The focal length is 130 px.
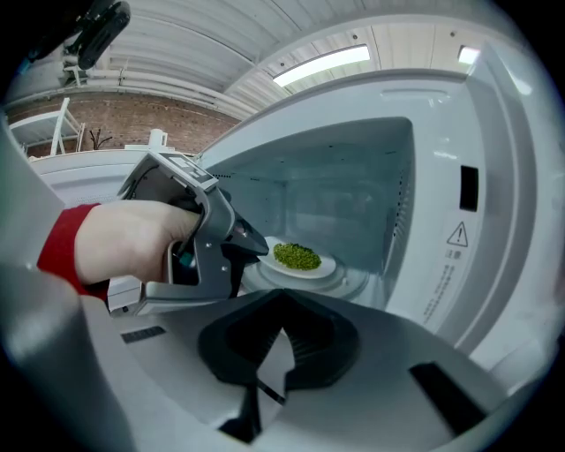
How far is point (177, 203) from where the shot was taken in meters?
0.11

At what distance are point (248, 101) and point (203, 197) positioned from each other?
282.2 cm

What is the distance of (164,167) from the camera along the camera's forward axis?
0.09 meters

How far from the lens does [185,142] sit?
4.879 feet

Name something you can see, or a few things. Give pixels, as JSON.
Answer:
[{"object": "glass turntable", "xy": [358, 283]}, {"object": "white plate", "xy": [319, 266]}]

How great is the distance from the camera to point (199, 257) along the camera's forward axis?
0.09 m

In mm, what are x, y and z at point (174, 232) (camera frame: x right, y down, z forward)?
(-86, 8, 88)

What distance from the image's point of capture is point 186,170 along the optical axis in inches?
4.17

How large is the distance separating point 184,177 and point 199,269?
0.08 m

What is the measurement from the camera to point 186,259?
87 millimetres

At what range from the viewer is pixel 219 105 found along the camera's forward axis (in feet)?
5.09

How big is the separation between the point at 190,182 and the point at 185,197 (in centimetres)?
2.5

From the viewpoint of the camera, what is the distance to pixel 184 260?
0.09 m

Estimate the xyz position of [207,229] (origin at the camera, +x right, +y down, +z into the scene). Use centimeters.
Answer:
(-6.1, 0.5, 9.8)
